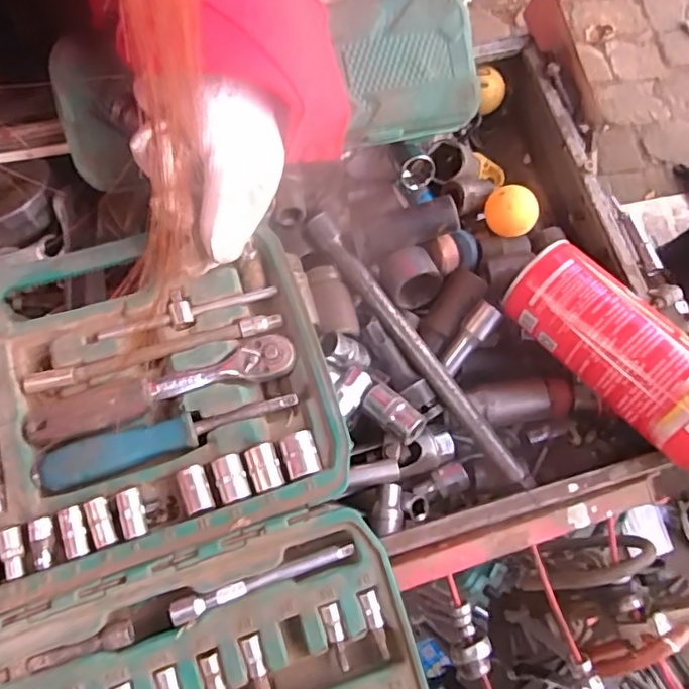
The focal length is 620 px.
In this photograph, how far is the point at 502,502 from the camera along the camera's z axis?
39.0 centimetres

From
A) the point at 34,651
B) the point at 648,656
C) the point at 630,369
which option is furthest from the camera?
the point at 648,656

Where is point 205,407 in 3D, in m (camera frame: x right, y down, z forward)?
(-0.081, 0.036, 0.365)

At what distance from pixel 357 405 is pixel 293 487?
9.1 cm

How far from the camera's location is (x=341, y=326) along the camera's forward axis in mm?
438

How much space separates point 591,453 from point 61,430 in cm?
35.7

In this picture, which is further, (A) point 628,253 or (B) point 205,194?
(A) point 628,253

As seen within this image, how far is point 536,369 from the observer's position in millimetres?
444

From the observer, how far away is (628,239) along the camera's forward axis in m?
0.451

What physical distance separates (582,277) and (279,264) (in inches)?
7.80

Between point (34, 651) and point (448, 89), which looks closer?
point (34, 651)

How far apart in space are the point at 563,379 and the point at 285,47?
29.2 cm

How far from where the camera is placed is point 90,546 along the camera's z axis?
33.3 centimetres

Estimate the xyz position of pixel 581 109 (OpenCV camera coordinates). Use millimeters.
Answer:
(190, -188, 481)

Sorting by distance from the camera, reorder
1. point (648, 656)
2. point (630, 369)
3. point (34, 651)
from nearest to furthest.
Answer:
point (34, 651) < point (630, 369) < point (648, 656)

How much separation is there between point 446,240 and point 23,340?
0.292 meters

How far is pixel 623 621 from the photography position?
426 millimetres

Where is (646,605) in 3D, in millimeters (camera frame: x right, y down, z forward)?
(202, 174, 419)

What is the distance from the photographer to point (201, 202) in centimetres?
35.8

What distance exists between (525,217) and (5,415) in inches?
14.43

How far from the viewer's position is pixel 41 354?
373mm

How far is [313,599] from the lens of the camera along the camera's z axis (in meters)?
0.340
